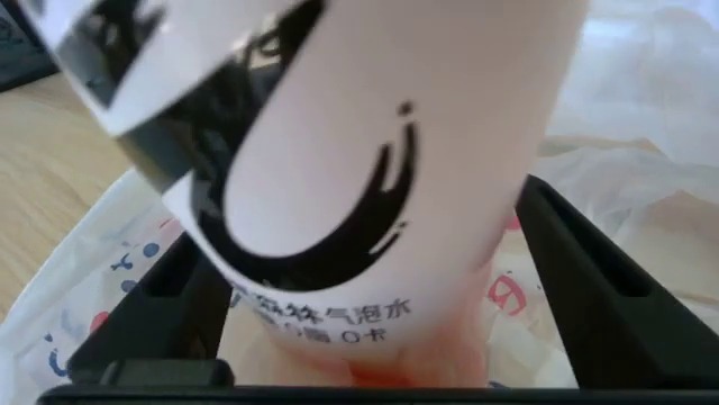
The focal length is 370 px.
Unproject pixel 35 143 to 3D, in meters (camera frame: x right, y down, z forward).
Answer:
(-0.261, -0.048, 0.293)

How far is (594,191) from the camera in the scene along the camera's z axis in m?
0.169

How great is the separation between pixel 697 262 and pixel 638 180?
0.042 m

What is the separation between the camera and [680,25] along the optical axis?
147mm

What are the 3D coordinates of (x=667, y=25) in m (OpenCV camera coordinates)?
(0.127, -0.073, 0.149)

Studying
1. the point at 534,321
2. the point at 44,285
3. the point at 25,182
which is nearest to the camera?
the point at 534,321

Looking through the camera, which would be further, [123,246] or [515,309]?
[123,246]

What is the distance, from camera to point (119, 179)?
0.776ft

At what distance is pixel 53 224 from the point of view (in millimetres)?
214

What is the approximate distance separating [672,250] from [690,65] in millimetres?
76

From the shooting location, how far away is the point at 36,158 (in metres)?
0.276

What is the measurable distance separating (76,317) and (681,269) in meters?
0.251

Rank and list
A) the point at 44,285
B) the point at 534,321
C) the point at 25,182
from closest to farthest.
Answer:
the point at 534,321, the point at 44,285, the point at 25,182

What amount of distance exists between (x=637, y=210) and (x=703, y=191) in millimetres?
24

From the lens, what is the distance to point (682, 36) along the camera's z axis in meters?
0.147

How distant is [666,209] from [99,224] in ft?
0.932

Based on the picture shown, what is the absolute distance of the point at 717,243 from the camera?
0.140 metres

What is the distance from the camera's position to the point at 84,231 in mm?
205

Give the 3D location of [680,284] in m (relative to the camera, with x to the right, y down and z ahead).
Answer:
(0.118, 0.030, 0.134)

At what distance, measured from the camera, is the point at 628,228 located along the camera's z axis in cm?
15.5

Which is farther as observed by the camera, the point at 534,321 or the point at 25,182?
the point at 25,182

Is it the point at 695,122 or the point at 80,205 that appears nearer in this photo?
the point at 695,122

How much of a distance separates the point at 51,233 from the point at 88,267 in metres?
0.048
